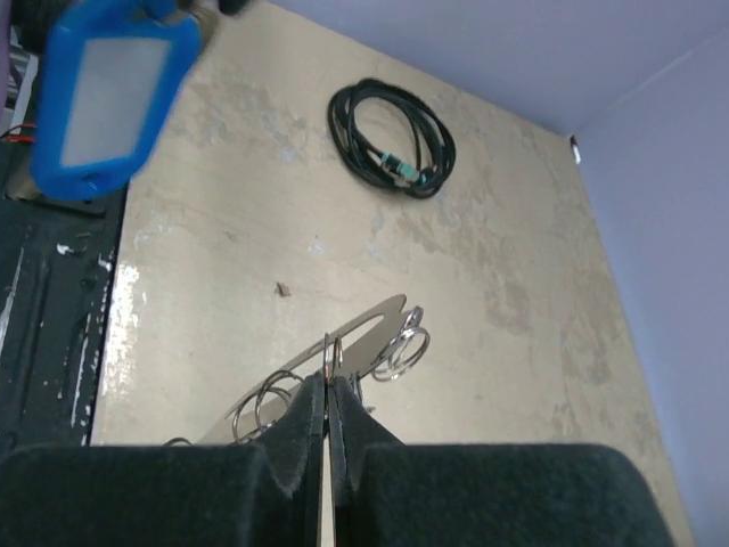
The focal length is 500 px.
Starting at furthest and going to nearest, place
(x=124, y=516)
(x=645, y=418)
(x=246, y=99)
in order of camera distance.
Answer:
(x=645, y=418) → (x=246, y=99) → (x=124, y=516)

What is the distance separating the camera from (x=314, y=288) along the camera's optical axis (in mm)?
472

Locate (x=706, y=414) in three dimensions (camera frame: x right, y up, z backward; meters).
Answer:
(0.452, -0.187, -0.676)

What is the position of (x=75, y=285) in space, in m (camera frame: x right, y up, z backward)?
(-0.214, -0.009, -0.352)

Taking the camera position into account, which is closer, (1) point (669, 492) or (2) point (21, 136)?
(2) point (21, 136)

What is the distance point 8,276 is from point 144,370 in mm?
114

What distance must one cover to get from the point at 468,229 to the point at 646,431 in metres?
0.362

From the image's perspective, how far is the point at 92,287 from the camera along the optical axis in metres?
0.358

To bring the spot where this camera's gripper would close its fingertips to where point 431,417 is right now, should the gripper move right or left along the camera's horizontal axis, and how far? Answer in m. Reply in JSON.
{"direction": "right", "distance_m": 0.075}

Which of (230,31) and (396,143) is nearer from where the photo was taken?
(230,31)

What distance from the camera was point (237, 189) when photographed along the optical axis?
1.538 ft

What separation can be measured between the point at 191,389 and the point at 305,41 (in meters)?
0.455

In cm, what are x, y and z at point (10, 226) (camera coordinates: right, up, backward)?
(-25.6, 3.4, -34.0)

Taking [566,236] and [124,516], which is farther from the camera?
[566,236]

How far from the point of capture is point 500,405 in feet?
1.790

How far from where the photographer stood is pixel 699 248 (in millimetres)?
723

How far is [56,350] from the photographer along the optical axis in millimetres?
328

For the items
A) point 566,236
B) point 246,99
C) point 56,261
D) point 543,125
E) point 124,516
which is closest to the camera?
point 124,516

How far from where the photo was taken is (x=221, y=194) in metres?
0.457

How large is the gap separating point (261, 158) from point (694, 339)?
63.1 centimetres

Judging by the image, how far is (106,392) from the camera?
338 mm

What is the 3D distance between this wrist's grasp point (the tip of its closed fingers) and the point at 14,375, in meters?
0.274

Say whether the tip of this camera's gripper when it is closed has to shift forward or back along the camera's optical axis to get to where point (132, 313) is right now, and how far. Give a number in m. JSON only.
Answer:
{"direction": "forward", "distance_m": 0.222}

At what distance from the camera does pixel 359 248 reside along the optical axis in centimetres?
52.4

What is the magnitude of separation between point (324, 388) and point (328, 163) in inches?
18.16

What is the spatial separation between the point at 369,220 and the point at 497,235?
0.207m

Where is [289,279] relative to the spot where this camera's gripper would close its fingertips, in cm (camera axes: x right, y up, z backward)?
(-5.9, 2.2, -31.4)
